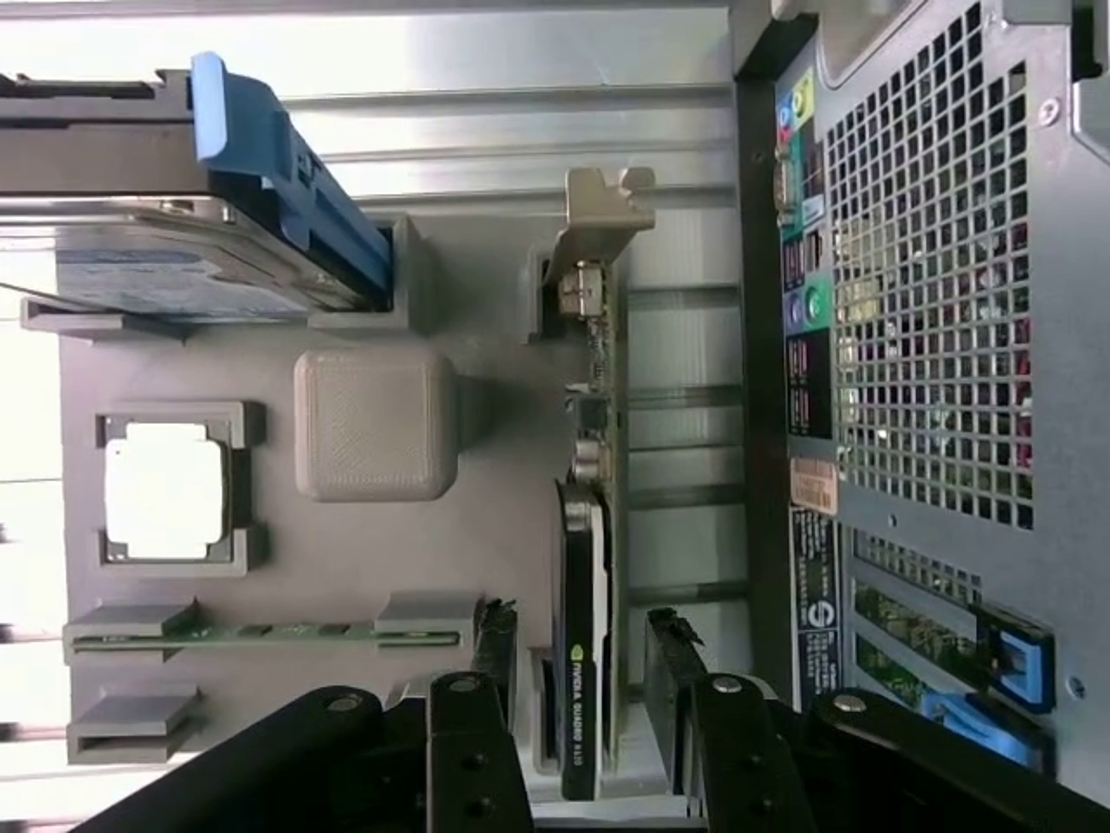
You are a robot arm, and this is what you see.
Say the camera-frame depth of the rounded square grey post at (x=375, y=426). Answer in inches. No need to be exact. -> 5 in
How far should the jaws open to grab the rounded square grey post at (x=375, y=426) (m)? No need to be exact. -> 0.03 m
